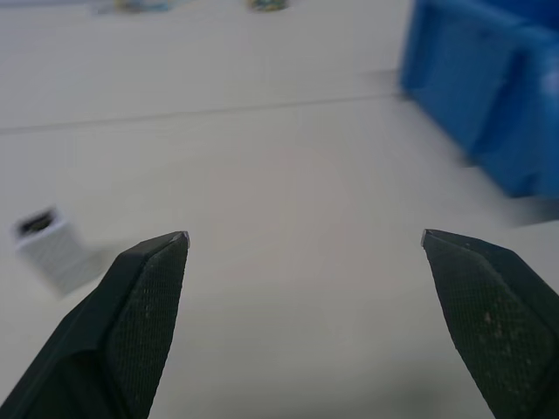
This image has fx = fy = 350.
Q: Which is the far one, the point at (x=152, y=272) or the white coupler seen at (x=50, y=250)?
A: The white coupler seen at (x=50, y=250)
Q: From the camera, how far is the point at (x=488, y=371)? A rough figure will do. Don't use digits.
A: Seven centimetres
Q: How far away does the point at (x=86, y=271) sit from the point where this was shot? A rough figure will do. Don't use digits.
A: Sixteen centimetres
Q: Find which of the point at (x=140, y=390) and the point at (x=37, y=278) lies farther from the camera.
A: The point at (x=37, y=278)
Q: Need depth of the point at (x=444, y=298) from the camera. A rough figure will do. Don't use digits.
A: Nine centimetres
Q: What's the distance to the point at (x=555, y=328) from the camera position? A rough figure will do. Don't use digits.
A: Six centimetres
